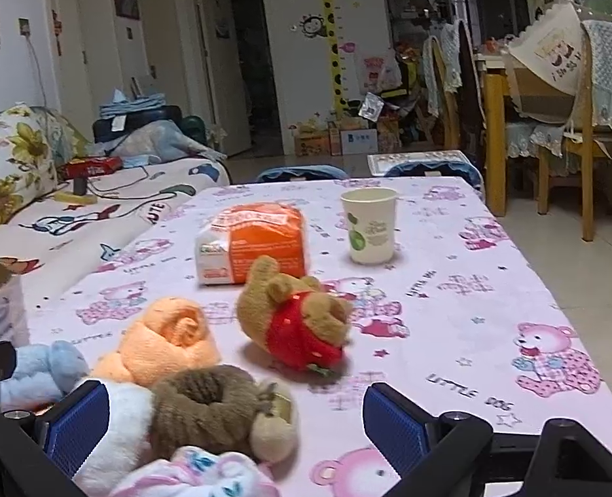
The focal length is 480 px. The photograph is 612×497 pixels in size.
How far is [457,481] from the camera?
0.076 meters

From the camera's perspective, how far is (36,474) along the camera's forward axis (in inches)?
2.54

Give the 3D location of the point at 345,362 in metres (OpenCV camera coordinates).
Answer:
(0.032, 0.087, 0.372)

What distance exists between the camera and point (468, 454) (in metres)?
0.084

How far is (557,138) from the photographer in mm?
1775

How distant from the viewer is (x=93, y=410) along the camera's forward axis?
11.6 centimetres

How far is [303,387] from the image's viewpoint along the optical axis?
34.1cm

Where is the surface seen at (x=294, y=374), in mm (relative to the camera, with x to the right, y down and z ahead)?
(-7, 93, 357)

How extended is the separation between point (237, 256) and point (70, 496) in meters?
0.437

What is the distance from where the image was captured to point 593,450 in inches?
3.09

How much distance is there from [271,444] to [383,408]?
13.7cm

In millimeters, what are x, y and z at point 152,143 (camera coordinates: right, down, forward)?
(-576, -411, 1799)

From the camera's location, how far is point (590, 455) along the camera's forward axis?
0.077 m

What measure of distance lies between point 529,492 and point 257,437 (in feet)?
0.635

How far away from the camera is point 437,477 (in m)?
0.075
